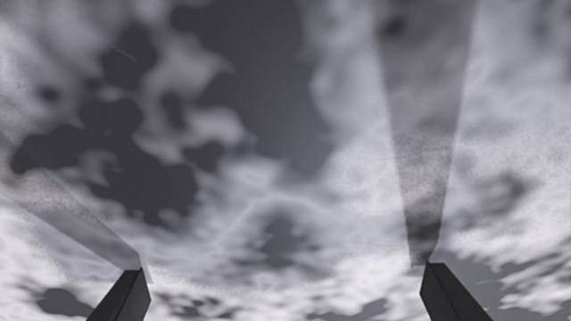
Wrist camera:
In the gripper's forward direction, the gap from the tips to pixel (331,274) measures 0.6 cm.
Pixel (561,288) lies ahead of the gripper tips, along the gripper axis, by 0.9 cm.
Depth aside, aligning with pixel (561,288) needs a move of 10.6 cm to the right and 1.5 cm down.
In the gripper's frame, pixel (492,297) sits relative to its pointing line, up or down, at 2.1 cm down.
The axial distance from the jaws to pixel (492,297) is 1.0 cm.
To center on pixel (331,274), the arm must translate right.
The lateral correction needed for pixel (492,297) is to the right.
